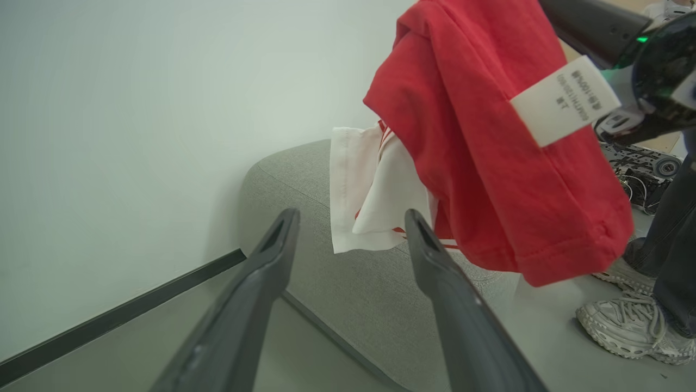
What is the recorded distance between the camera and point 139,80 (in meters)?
0.40

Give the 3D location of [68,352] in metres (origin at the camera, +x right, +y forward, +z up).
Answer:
(-0.535, 0.458, -0.276)

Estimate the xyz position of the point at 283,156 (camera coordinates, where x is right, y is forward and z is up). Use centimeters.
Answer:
(-14.5, 57.0, 11.1)

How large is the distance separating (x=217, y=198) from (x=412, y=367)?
1.709 ft

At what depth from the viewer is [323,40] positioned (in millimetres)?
628

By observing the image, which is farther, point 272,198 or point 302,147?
point 302,147

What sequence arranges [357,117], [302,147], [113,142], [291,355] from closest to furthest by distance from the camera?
[113,142], [291,355], [302,147], [357,117]

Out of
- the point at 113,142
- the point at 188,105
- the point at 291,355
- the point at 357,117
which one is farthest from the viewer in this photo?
the point at 357,117

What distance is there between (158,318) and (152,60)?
509 millimetres

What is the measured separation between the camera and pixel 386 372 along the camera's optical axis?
43.9 cm

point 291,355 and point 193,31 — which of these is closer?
point 193,31

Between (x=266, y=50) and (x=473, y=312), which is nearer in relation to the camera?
(x=473, y=312)

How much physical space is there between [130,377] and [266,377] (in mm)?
244

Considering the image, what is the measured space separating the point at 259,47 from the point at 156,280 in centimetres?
54.6

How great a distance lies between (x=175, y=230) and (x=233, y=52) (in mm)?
379

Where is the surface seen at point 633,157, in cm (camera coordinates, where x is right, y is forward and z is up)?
(151.1, 132.2, 26.6)

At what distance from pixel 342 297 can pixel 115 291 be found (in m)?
0.46

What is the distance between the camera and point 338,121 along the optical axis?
31.22 inches

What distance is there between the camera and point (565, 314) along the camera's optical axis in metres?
0.73

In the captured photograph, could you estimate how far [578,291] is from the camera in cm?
81.6

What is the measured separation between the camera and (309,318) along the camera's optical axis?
616mm

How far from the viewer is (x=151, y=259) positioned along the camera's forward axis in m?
0.53

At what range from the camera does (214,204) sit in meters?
0.60
